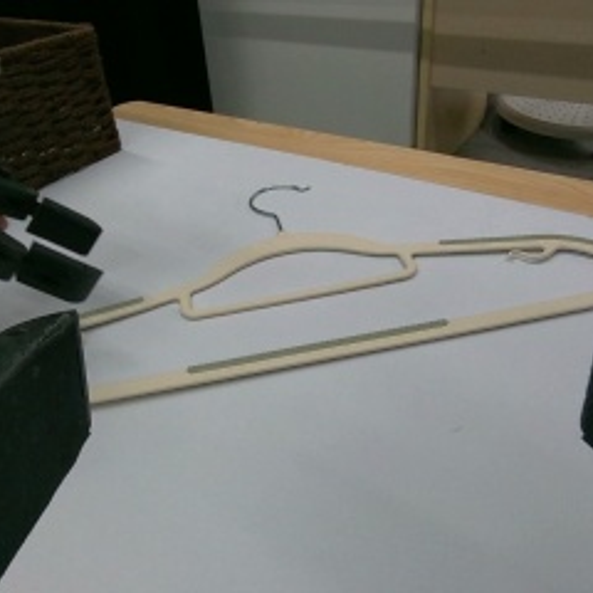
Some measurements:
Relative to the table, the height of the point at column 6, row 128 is 2.5 inches.
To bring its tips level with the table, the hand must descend 5.4 inches.
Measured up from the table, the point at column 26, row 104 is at 3.0 inches.
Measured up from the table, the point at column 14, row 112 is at 2.9 inches.
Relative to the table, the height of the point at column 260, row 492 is 0.0 inches.
